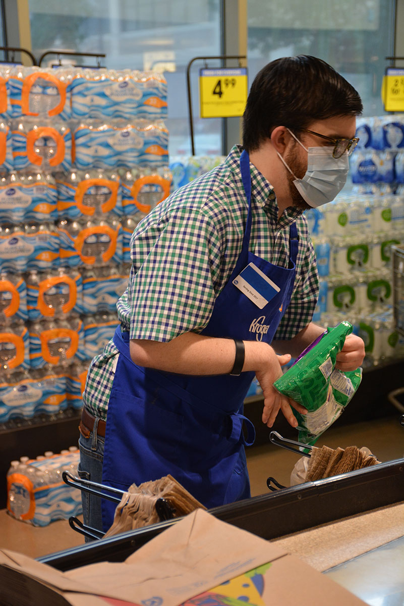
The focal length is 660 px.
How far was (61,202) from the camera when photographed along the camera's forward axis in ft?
11.5

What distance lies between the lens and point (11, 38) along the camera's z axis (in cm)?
424

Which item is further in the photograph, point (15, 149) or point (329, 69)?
point (15, 149)

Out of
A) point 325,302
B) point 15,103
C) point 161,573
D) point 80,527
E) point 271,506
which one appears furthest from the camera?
point 325,302

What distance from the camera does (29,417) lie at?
359cm

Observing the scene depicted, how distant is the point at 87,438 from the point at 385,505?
31.4 inches

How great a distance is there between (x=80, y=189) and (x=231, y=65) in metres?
2.36

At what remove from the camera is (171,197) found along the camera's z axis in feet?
4.99

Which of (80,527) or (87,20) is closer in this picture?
(80,527)

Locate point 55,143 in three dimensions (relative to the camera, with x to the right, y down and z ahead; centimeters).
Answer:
(-74, -81, 336)

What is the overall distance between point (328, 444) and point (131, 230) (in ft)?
6.07

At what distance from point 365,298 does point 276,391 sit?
3.31 meters

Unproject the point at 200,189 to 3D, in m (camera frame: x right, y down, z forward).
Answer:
(0.00, -0.25, 1.47)

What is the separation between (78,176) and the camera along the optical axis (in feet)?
11.4

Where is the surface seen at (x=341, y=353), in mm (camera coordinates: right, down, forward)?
(326, 118, 1550)

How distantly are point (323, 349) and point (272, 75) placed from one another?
625 millimetres

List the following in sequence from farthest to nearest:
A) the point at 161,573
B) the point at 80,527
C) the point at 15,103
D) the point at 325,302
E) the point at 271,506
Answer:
the point at 325,302 → the point at 15,103 → the point at 80,527 → the point at 271,506 → the point at 161,573

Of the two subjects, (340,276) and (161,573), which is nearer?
(161,573)

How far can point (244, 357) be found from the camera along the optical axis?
143 centimetres

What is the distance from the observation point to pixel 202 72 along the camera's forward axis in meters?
4.30

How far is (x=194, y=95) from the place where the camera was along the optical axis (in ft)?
17.0

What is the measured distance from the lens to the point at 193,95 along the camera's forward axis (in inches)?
204

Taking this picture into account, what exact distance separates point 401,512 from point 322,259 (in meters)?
3.12
